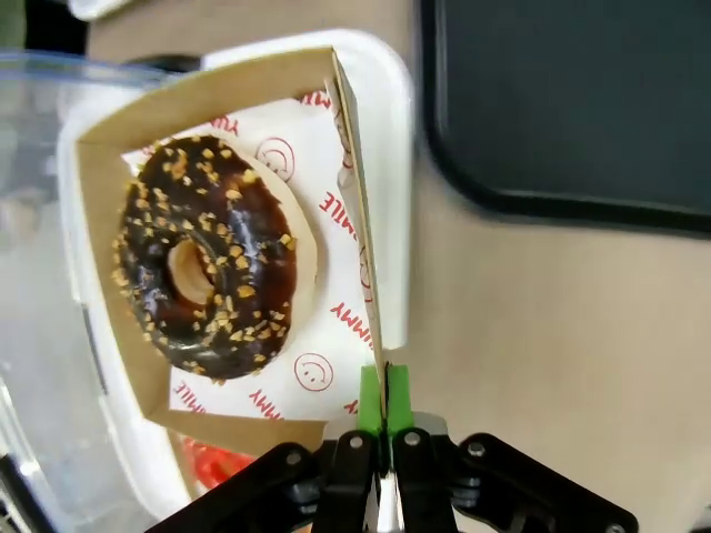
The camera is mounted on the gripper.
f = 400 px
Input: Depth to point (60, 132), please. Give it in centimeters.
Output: 27.5 cm from the camera.
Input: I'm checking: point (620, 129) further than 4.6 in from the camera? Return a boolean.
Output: true
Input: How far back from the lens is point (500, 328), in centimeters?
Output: Somewhere near 24.3 cm.
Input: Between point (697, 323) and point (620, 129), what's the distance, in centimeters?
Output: Roughly 14.1 cm.
